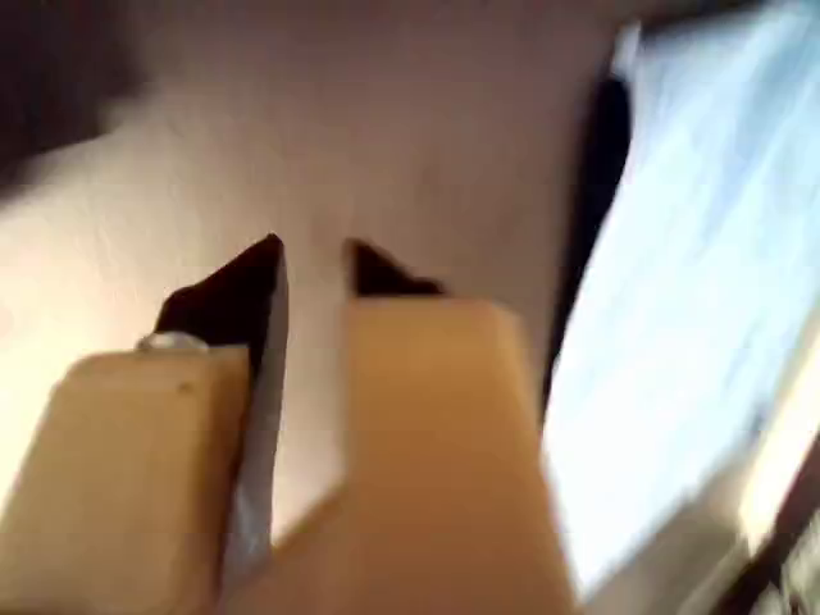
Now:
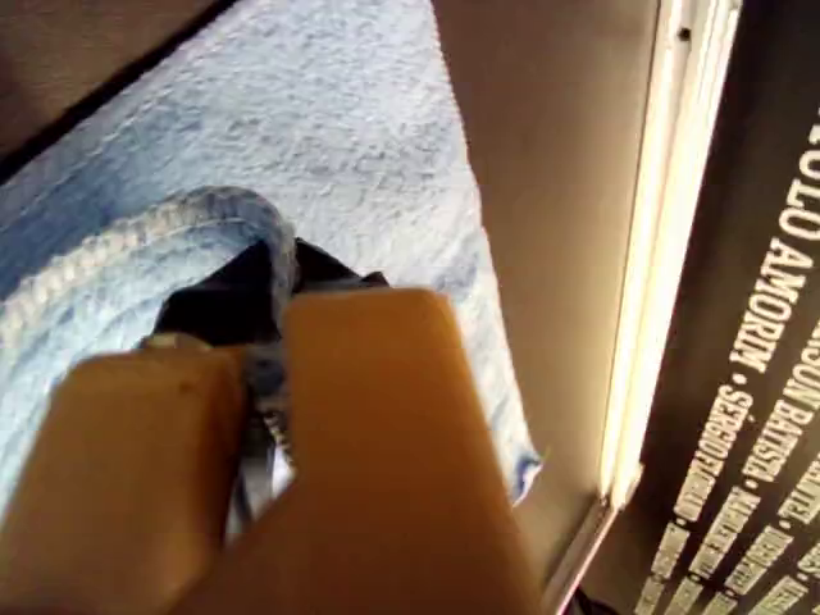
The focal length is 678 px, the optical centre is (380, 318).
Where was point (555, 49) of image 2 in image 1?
out of view
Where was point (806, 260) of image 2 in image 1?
out of view
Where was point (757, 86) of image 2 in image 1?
out of view
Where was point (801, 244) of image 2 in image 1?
out of view
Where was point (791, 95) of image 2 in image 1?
out of view
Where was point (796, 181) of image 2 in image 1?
out of view
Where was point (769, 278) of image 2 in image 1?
out of view
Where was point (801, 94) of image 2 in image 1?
out of view
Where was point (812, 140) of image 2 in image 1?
out of view
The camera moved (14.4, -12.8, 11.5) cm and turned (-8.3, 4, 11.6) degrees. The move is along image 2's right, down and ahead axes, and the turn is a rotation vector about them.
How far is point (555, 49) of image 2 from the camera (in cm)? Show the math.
Same point in image 1: out of view, so can't triangulate
Depth by eye ≈ 24.1 cm
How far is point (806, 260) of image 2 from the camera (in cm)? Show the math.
Same point in image 1: out of view, so can't triangulate
Depth by eye ≈ 42.0 cm
